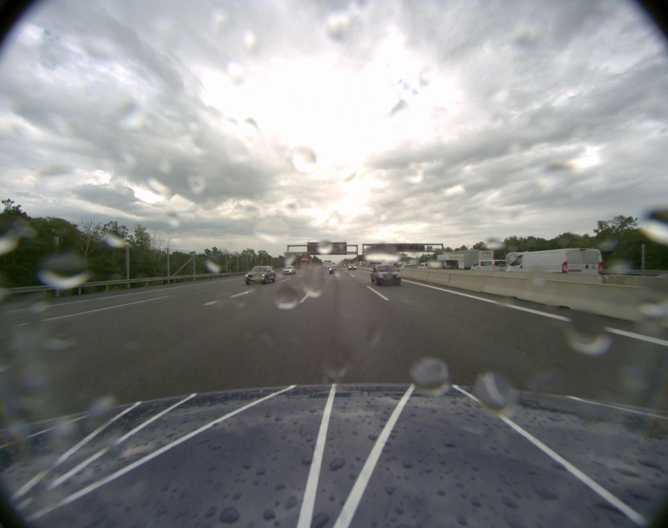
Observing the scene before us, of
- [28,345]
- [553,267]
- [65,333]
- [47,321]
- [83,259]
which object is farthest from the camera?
[83,259]

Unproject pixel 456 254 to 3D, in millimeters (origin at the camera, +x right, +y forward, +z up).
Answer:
(18335, 35405, 1757)

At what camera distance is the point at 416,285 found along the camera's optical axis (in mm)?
15527

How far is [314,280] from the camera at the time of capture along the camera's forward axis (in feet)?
77.2

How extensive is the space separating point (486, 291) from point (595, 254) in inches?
296

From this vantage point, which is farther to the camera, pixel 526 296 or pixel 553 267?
pixel 553 267

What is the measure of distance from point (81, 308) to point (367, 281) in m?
16.6

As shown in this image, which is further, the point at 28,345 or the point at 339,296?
the point at 339,296

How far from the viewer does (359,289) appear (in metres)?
13.7

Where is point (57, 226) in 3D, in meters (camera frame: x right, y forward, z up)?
(-63.40, 53.53, 9.12)

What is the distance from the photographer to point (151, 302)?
11.5m

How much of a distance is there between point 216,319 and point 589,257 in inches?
719

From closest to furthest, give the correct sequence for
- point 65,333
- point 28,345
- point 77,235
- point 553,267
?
point 28,345
point 65,333
point 553,267
point 77,235

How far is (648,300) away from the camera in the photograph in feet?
17.2

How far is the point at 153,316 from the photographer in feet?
26.6

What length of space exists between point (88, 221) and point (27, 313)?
58005 millimetres

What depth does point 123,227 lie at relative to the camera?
61.5m

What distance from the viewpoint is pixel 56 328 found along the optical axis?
22.5ft

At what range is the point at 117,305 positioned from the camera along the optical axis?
35.7ft

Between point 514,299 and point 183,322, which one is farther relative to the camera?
point 514,299

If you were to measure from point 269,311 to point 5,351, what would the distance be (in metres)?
5.83

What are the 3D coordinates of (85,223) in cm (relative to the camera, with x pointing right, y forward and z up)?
(-5237, 4919, 909)

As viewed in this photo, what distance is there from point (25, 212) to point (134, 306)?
1848 inches
